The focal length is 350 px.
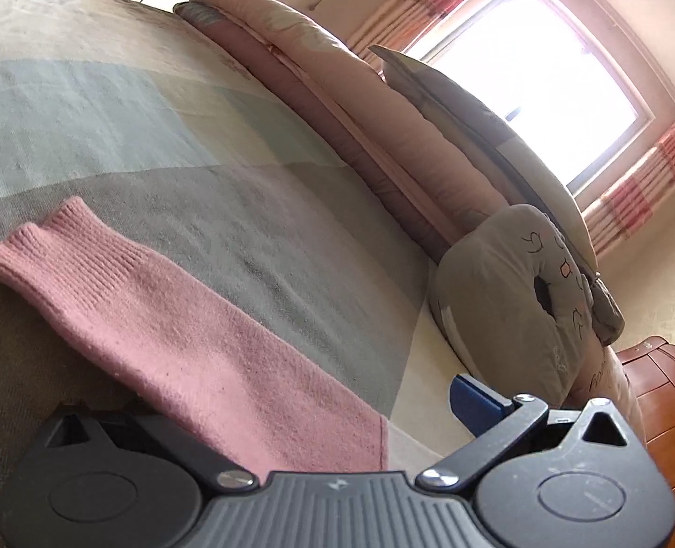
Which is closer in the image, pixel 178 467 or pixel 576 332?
pixel 178 467

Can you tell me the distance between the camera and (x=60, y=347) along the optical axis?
99 mm

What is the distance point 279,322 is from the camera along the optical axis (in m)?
0.210

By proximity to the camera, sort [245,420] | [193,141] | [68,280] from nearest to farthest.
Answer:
[68,280] < [245,420] < [193,141]

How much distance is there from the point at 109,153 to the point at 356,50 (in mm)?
2276

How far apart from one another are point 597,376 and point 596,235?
5.925 feet

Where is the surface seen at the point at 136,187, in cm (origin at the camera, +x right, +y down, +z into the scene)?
(-12.5, -5.6, 18.9)

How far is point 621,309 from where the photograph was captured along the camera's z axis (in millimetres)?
1680

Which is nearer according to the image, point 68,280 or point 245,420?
point 68,280

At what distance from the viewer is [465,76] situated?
6.773 ft

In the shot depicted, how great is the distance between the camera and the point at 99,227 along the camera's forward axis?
0.130m

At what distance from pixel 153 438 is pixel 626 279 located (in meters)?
2.714

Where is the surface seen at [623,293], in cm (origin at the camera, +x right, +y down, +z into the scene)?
(192.8, 9.5, 177.3)

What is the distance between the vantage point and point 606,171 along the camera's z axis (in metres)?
1.825

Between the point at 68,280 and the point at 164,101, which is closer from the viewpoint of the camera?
the point at 68,280

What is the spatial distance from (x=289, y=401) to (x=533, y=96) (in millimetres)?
2635

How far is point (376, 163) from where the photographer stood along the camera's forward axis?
0.640m

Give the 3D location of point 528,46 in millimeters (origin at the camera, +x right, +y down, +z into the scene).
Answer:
(1360, -1666, 1834)

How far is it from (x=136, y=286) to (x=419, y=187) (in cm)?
57.9

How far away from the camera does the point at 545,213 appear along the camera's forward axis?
0.632 meters

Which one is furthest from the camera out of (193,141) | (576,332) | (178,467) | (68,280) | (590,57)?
(590,57)

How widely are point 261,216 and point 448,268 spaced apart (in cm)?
26.0

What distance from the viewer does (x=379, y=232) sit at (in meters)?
0.506
